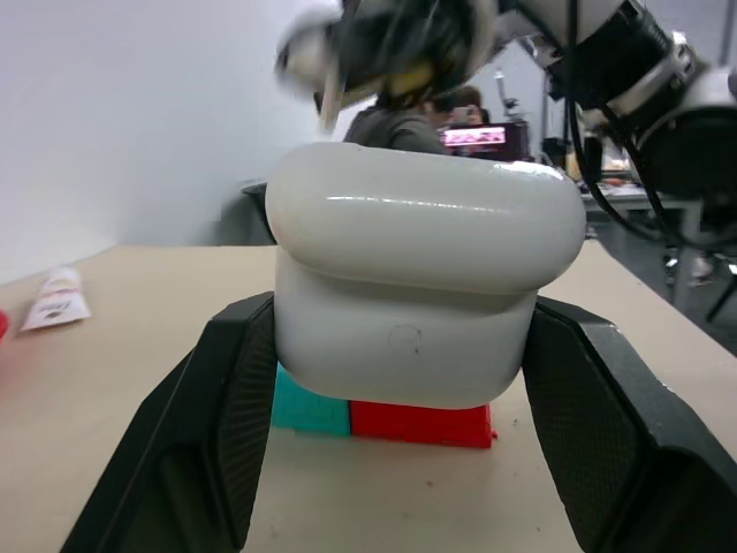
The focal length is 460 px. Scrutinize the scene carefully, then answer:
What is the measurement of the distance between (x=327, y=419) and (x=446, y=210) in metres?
0.208

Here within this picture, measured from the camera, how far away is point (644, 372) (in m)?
0.065

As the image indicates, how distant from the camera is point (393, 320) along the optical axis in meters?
0.082

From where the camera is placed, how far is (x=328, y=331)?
0.083 metres

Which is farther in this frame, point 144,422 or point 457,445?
point 457,445

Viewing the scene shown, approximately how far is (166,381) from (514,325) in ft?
0.193

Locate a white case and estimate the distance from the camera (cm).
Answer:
[419, 288], 8.0 cm

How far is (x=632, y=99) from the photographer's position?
0.265m

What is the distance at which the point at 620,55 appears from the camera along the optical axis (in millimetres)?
254

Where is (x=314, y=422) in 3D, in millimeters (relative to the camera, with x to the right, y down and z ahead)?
(-30, 82, 259)

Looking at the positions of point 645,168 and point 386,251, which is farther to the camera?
point 645,168

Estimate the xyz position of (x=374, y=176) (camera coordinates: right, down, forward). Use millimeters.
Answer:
(1, -17, 74)

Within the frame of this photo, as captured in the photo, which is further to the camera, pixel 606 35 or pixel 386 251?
pixel 606 35

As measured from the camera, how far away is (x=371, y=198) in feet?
0.236

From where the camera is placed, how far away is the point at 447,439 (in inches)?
9.45

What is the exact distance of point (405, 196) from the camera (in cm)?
7.2

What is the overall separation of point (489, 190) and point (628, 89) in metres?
0.250
